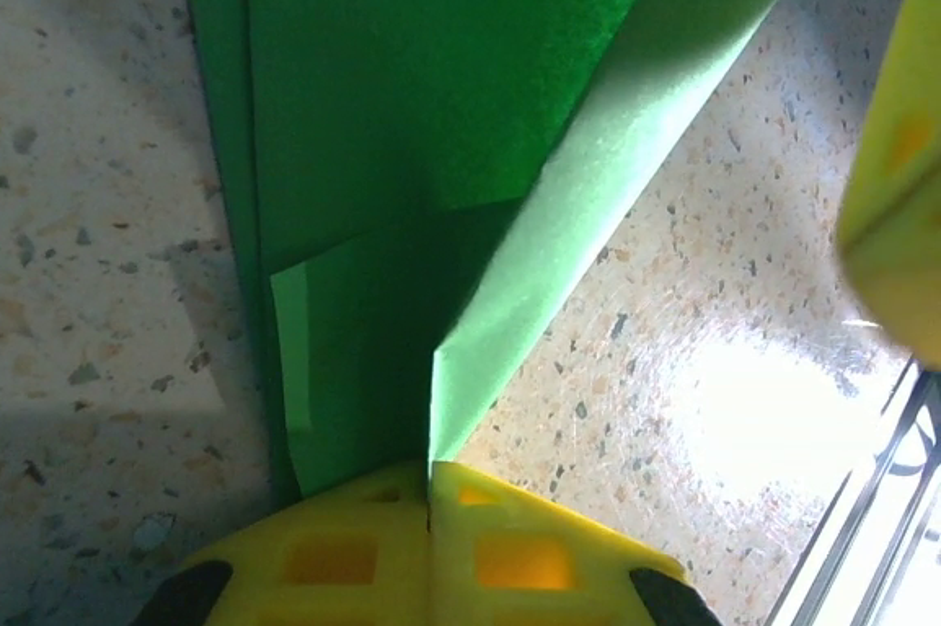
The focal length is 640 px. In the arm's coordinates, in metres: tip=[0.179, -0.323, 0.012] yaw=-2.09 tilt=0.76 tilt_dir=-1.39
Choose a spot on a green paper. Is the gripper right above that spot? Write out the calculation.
Green paper: pixel (413, 83)
Spot straight below the gripper: (415, 493)
Error right in the image ~ -0.005 m
Error up in the image ~ 0.059 m
Image right, in the arm's axes = (cos(yaw), sin(yaw)) = (cos(-2.09), sin(-2.09)) = (-0.496, -0.868)
Image up, in the arm's axes = (-sin(yaw), cos(yaw)) = (0.868, -0.496)
Move = error right * image right + error up * image up = -0.005 * (-0.496, -0.868) + 0.059 * (0.868, -0.496) = (0.054, -0.025) m
Goal = tip + move = (0.179, -0.323) + (0.054, -0.025) = (0.233, -0.348) m
Distance to move = sqrt(0.054**2 + (-0.025)**2) = 0.060 m
Lined up (within 0.02 m)? 0.060 >= 0.02, so no
